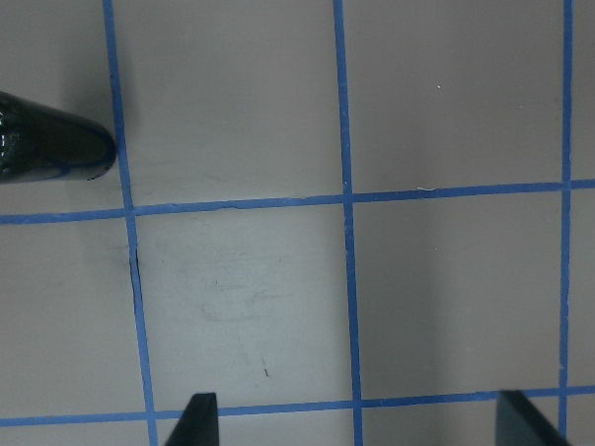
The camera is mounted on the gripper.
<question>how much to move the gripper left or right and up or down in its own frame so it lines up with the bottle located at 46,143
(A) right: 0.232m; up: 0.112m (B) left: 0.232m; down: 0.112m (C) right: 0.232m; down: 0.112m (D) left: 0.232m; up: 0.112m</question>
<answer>(D) left: 0.232m; up: 0.112m</answer>
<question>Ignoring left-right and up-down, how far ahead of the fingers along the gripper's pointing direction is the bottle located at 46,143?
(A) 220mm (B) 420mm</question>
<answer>(A) 220mm</answer>
